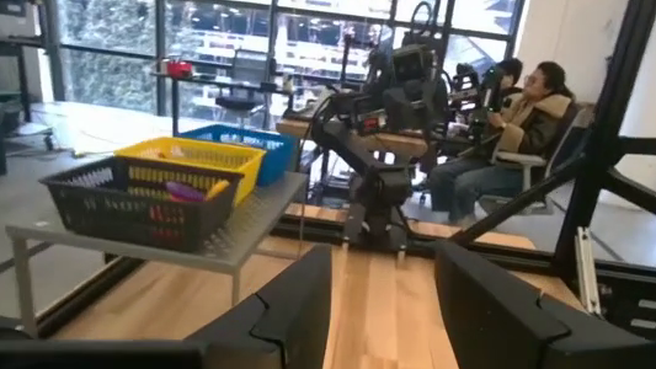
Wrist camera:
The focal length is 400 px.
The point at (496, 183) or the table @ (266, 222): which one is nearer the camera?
the table @ (266, 222)
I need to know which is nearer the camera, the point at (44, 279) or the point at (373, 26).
the point at (44, 279)
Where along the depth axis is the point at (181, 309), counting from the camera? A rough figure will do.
approx. 0.5 metres
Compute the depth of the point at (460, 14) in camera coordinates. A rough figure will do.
approx. 4.0 metres
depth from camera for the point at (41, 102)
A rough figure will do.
approx. 4.2 metres
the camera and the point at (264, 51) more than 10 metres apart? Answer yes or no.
no
